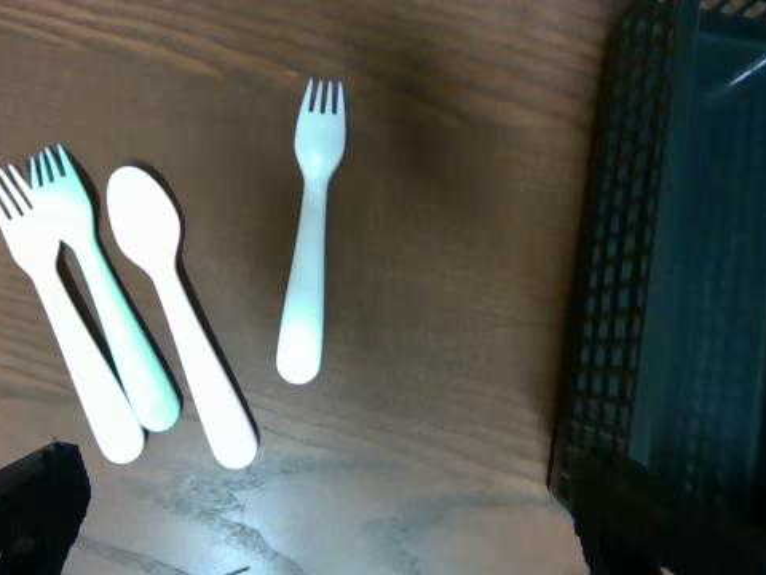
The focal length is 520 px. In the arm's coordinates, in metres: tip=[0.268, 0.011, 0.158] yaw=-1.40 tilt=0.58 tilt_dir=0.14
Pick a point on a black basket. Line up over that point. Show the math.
Black basket: at (693, 388)
Spot straight below the gripper: (309, 396)
Offset right in the picture ≈ 0.196 m
Offset up in the picture ≈ 0.007 m
Picture right, in the arm's axes = (cos(yaw), sin(yaw)) = (cos(-1.40), sin(-1.40)) = (0.170, -0.985)
Picture up, in the arm's axes = (-sin(yaw), cos(yaw)) = (0.985, 0.170)
Move = offset right · picture right + offset up · picture up = 0.196 · (0.170, -0.985) + 0.007 · (0.985, 0.170) = (0.040, -0.192) m
Target = tip + move = (0.268, 0.011) + (0.040, -0.192) = (0.308, -0.181) m
Distance to move = √(0.040² + (-0.192)²) = 0.196 m
Lined up to begin with (within 0.02 m)? 0.196 ≥ 0.02, so no
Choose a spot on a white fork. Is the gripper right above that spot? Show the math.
White fork: at (321, 126)
Spot straight below the gripper: (309, 396)
Offset right in the picture ≈ 0.004 m
Offset up in the picture ≈ 0.138 m
Picture right, in the arm's axes = (cos(yaw), sin(yaw)) = (cos(-1.40), sin(-1.40)) = (0.170, -0.985)
Picture up, in the arm's axes = (-sin(yaw), cos(yaw)) = (0.985, 0.170)
Move = offset right · picture right + offset up · picture up = 0.004 · (0.170, -0.985) + 0.138 · (0.985, 0.170) = (0.137, 0.020) m
Target = tip + move = (0.268, 0.011) + (0.137, 0.020) = (0.405, 0.031) m
Distance to move = √(0.137² + 0.020²) = 0.138 m
Lined up (within 0.02 m)? 0.138 ≥ 0.02, so no
